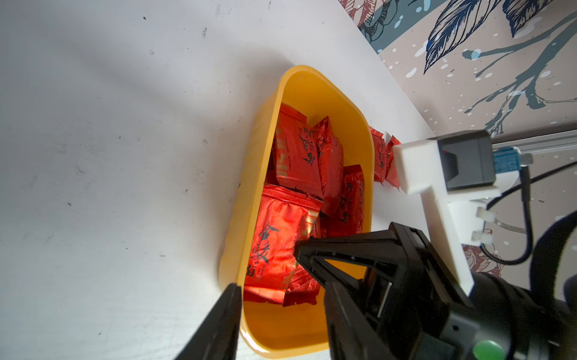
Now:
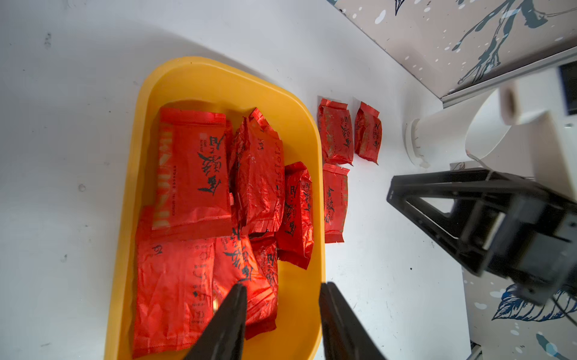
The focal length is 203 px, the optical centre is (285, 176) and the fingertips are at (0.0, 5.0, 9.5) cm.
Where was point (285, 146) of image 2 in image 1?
[345, 151]
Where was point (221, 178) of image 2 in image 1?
[314, 156]
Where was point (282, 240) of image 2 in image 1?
[333, 226]
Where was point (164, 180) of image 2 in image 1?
[281, 144]
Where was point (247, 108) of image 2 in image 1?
[323, 115]
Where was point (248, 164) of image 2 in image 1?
[328, 154]
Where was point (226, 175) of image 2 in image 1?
[316, 155]
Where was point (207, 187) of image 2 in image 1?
[307, 159]
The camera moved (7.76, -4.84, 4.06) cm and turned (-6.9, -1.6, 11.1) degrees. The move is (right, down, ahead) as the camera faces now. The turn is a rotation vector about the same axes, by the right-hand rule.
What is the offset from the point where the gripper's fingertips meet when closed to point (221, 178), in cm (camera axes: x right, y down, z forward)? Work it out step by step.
Match in image 1: (314, 156)
Lens distortion: small
Corrected for the turn = (314, 156) rotated by (6.9, 1.6, -11.1) degrees = (314, 125)
Disparity in x = 314 − 221 = 93 px
Pixels from centre = 314 − 285 = 29 px
Depth = (focal length × move right − pixels from centre × move ahead) ÷ disparity = (203 × 7.76 − 29 × 4.06) ÷ 93 = (1575.28 − 117.74) ÷ 93 = 1457.54 ÷ 93 = 15.7 cm
Right of the camera = (x − centre x) × depth ÷ focal length = (221 − 285) × 15.7 ÷ 203 = -4.9 cm
Down from the camera = (y − centre y) × depth ÷ focal length = (178 − 176) × 15.7 ÷ 203 = 0.2 cm
Offset = (right, down, depth) − fingertips = (-4.9, 0.2, 15.7) − (0.0, 5.0, 9.5) = (-4.9, -4.8, 6.2) cm
Is that point where the fingertips would close? no
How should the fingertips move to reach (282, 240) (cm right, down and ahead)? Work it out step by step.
Match in image 1: (333, 226)
Lens distortion: small
Corrected for the turn = (333, 226) rotated by (6.9, 1.6, -11.1) degrees = (344, 191)
Disparity in x = 344 − 282 = 62 px
Pixels from centre = 344 − 285 = 59 px
Depth = (focal length × move right − pixels from centre × move ahead) ÷ disparity = (203 × 7.76 − 59 × 4.06) ÷ 62 = (1575.28 − 239.54) ÷ 62 = 1335.74 ÷ 62 = 21.5 cm
Right of the camera ≈ -0.3 cm
Down from the camera ≈ 6.4 cm
Offset = (right, down, depth) − fingertips = (-0.3, 6.4, 21.5) − (0.0, 5.0, 9.5) = (-0.3, 1.4, 12.0) cm
Is that point where the fingertips would close? no
